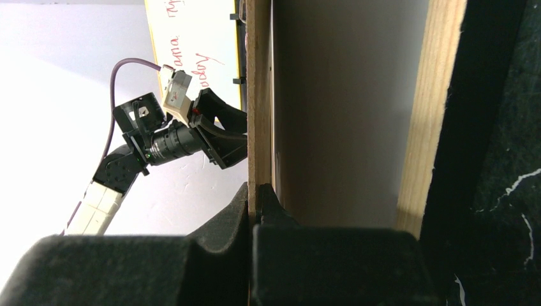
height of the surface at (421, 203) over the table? Its height is 2.0 cm.
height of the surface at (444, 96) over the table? It's 2.0 cm up.
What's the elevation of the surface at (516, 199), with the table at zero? It's 0.0 cm up.
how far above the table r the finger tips The tips are 7.2 cm up.
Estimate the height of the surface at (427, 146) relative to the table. Its height is 2.0 cm.
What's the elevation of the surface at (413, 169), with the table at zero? Its height is 2.0 cm.
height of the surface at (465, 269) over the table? Its height is 0.0 cm.
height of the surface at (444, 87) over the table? It's 1.9 cm up.
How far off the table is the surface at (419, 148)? It's 2.0 cm up.
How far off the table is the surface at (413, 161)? Its height is 2.0 cm.
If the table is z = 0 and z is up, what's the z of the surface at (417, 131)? It's 2.0 cm up.
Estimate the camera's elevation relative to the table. It's 9.2 cm up.
